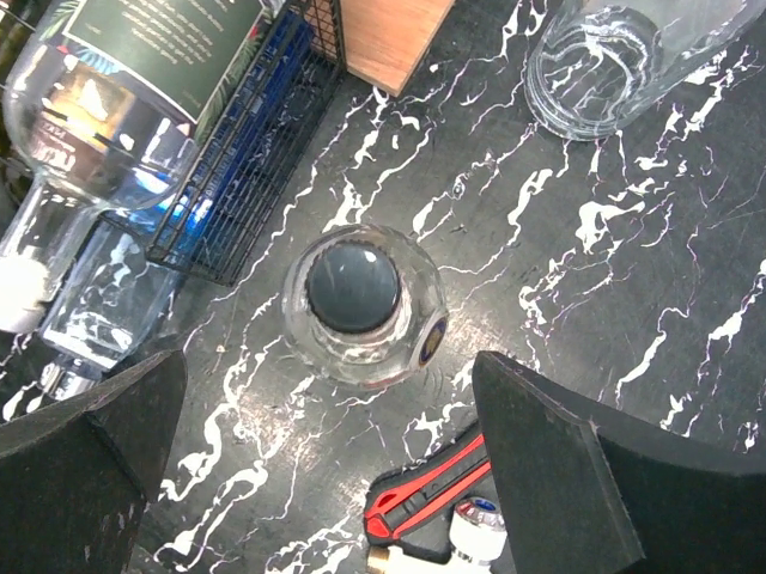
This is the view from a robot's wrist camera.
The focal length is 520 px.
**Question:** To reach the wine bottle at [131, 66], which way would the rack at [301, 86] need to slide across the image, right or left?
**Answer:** left

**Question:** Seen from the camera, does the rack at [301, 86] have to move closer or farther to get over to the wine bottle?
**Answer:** closer

